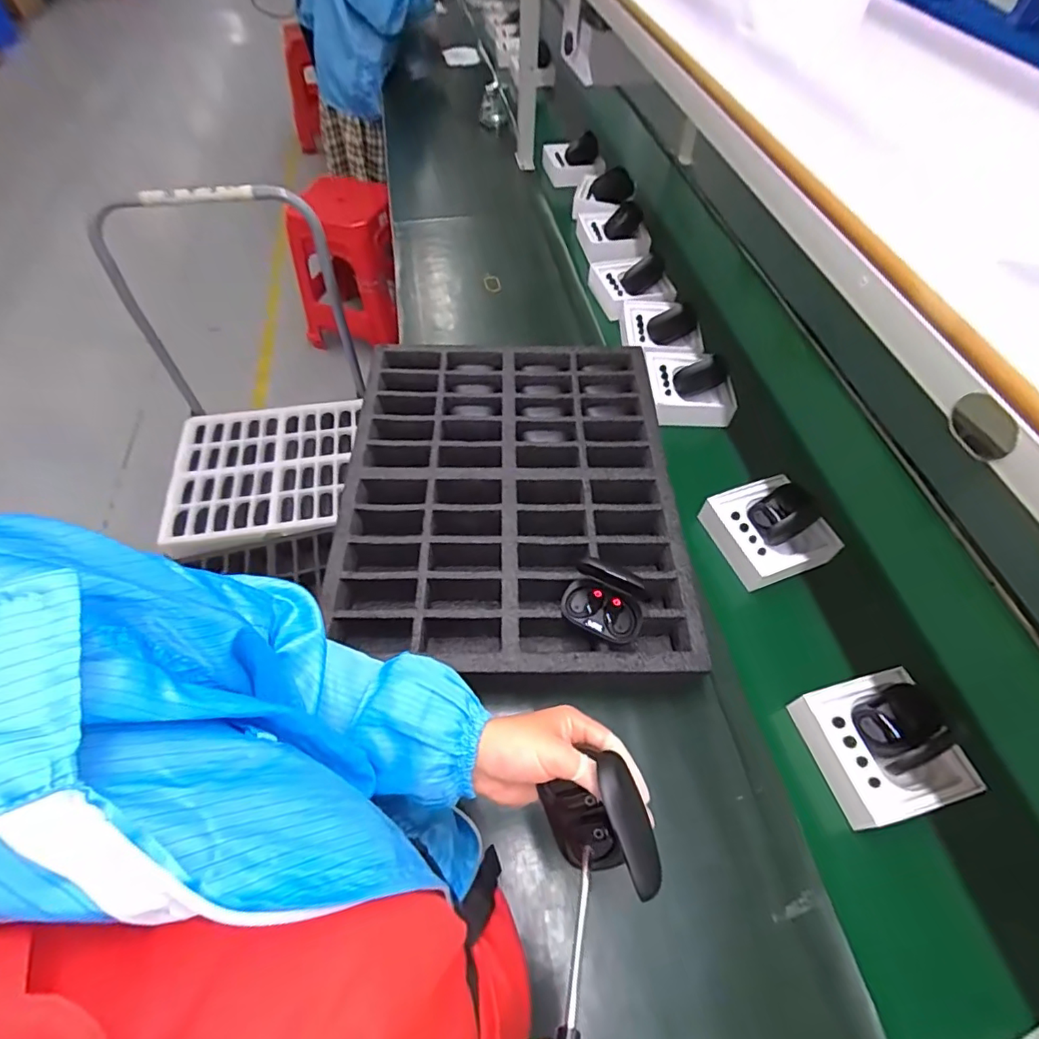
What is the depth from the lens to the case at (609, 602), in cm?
57.3
